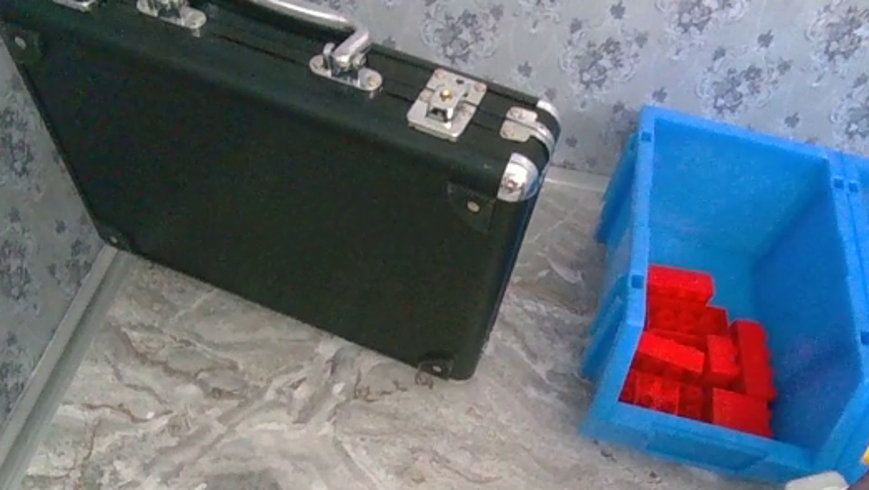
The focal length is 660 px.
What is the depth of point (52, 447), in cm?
41.5
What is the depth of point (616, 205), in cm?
50.7
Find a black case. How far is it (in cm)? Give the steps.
Position in the image: (348, 185)
Edge pixels: (5, 41), (518, 247)
Apparent span = √((518 − 5)² + (247 − 41)²) = 553 px
Real span ≈ 29.2 cm
Depth = focal length × real span ÷ apparent span = 660 × 29.2 ÷ 553 = 34.8 cm
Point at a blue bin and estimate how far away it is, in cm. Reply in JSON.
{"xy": [758, 210], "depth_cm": 52.6}
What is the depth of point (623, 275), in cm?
41.2
